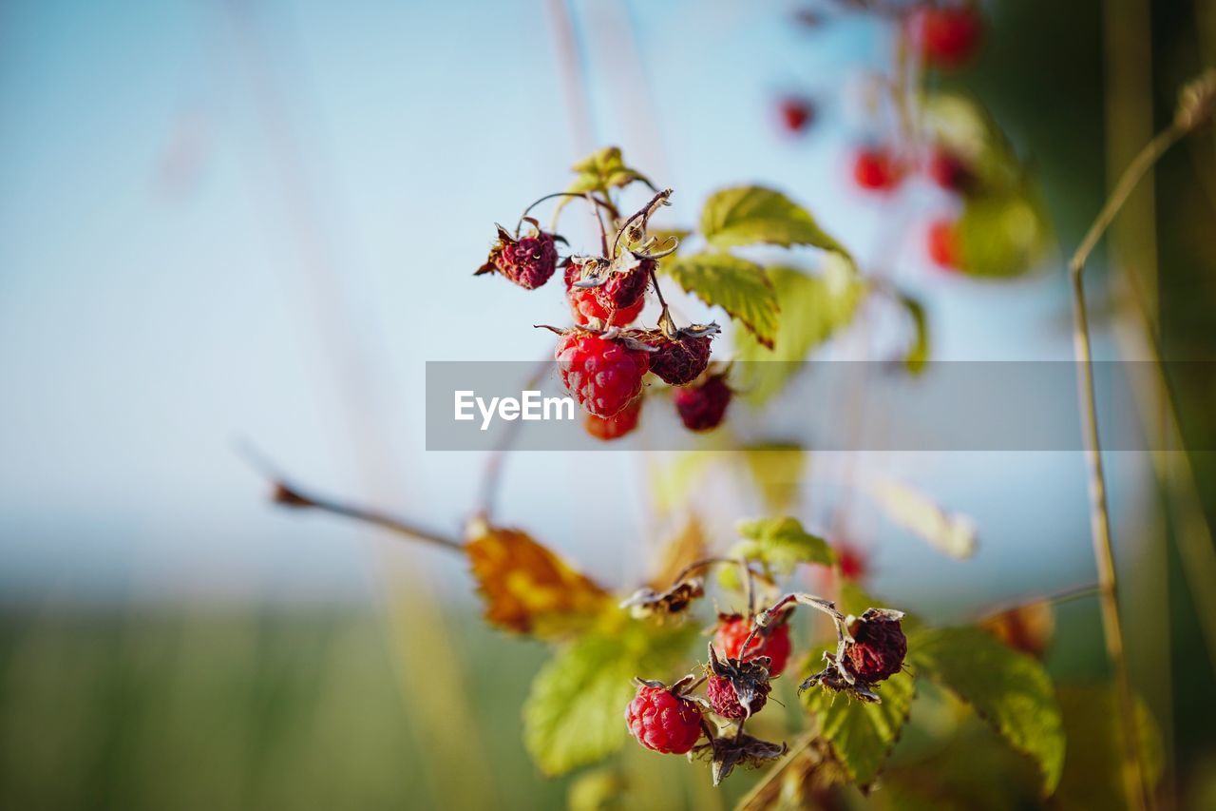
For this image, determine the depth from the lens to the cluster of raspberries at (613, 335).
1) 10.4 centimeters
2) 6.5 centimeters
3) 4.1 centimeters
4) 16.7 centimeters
4
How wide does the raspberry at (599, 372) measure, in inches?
0.6 inches
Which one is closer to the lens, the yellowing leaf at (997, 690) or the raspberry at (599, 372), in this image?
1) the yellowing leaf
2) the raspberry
2
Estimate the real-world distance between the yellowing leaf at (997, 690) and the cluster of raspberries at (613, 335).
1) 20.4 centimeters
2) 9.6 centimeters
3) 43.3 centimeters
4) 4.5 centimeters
2
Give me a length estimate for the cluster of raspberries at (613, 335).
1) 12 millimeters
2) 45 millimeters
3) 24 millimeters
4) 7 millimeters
2
